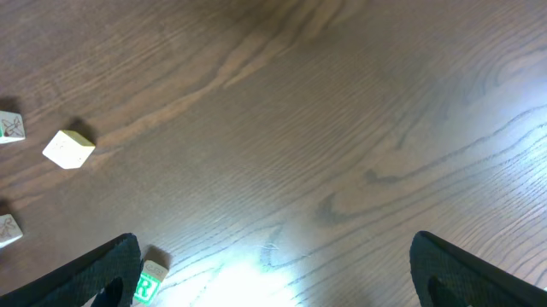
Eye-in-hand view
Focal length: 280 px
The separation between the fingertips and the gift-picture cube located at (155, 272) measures 10.7 inches.
